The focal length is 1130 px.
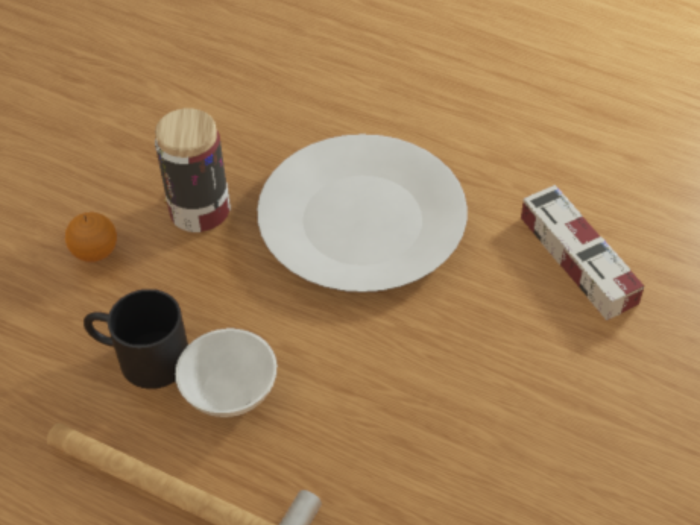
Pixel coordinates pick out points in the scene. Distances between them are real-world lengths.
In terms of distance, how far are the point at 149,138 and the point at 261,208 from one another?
21.6 cm

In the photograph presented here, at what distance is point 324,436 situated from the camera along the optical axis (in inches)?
47.92

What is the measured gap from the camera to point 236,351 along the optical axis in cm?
126.9

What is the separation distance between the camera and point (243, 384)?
1.255 m

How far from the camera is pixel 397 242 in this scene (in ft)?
4.532

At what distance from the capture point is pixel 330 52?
1.610 metres

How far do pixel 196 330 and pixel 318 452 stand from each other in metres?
0.216

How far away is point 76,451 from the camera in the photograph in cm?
118.7

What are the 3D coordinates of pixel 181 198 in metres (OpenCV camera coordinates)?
(-0.199, -0.076, 1.348)

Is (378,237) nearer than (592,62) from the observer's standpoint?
Yes

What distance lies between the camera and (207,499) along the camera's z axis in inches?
45.06

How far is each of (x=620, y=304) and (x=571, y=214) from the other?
0.436ft

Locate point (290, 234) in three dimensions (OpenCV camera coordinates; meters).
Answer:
(-0.072, -0.034, 1.384)

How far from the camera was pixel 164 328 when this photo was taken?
51.05 inches

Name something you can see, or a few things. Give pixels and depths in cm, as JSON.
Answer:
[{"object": "bowl", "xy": [227, 372], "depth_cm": 126.6}, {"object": "plate", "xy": [362, 213], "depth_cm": 141.2}, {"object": "hammer", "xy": [202, 506], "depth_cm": 114.2}, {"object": "mug", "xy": [141, 328], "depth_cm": 129.2}]

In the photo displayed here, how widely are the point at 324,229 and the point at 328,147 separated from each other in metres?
0.127

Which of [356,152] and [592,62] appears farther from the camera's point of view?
[592,62]
